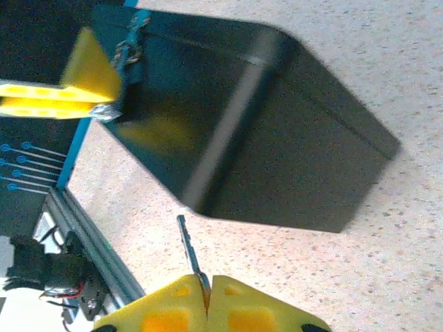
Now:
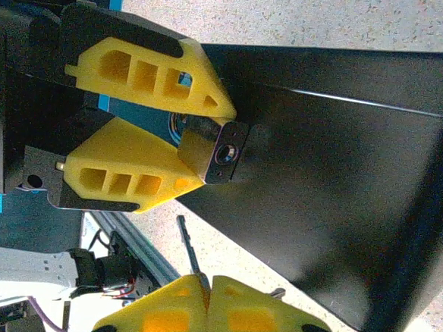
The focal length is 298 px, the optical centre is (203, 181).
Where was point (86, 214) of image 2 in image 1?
[45, 213]
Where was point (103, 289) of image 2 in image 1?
[45, 288]
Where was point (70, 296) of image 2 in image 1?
[4, 288]
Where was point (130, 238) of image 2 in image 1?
[88, 240]
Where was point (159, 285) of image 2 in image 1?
[109, 291]
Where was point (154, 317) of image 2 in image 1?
on the gripper
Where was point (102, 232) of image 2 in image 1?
[57, 231]
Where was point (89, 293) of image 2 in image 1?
[27, 288]
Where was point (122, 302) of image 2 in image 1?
[62, 311]
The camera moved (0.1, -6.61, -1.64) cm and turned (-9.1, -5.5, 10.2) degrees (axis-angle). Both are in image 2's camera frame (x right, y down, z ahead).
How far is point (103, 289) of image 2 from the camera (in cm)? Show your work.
Match in image 1: (45, 288)
Lens distortion: small
Without the rotation = (45, 288) rotated by (9.1, 5.5, -10.2) degrees = (102, 255)
Disparity in y = 255 − 289 = -34 px
Pixels from centre = 255 − 181 = 74 px
Depth = (focal length × move down − pixels from centre × move ahead) / disparity = (298 × (-6.61) − 74 × (-1.64)) / (-34) = (-1969.78 − (-121.36)) / (-34) = -1848.42 / (-34) = 54.4 cm
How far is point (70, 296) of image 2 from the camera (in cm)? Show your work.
Match in image 1: (4, 288)
Lens distortion: small
Without the rotation = (4, 288) rotated by (9.1, 5.5, -10.2) degrees = (67, 260)
Disparity in y = 260 − 296 = -36 px
Pixels from centre = 260 − 181 = 79 px
Depth = (focal length × move down − pixels from centre × move ahead) / disparity = (298 × (-6.61) − 79 × (-1.64)) / (-36) = (-1969.78 − (-129.56)) / (-36) = -1840.22 / (-36) = 51.1 cm
